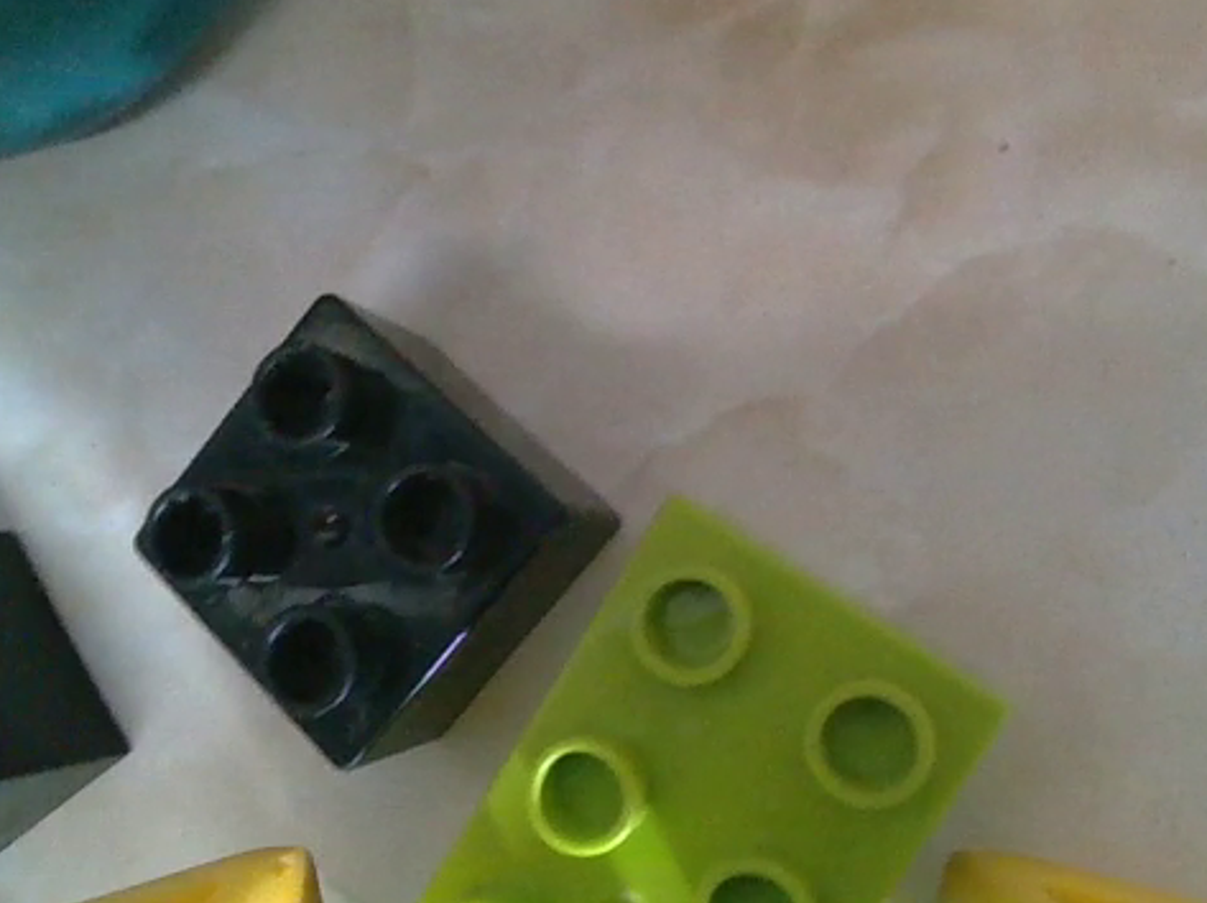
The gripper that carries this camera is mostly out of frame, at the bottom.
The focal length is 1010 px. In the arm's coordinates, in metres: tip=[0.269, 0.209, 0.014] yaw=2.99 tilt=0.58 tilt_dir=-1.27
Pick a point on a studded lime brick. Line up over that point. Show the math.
Studded lime brick: at (741, 758)
Spot straight below the gripper: (637, 900)
Offset right in the picture: about 0.012 m
Offset up in the picture: about 0.016 m
Picture right, in the arm's axes = (cos(yaw), sin(yaw)) = (cos(2.99), sin(2.99)) = (-0.989, 0.151)
Picture up, in the arm's axes = (-sin(yaw), cos(yaw)) = (-0.151, -0.989)
Move = offset right * picture right + offset up * picture up = 0.012 * (-0.989, 0.151) + 0.016 * (-0.151, -0.989) = (-0.014, -0.014) m
Target = tip + move = (0.269, 0.209) + (-0.014, -0.014) = (0.255, 0.195) m
Distance to move = sqrt((-0.014)^2 + (-0.014)^2) = 0.01980 m
Lined up before moving (within 0.02 m)? 0.01980 < 0.02, so yes
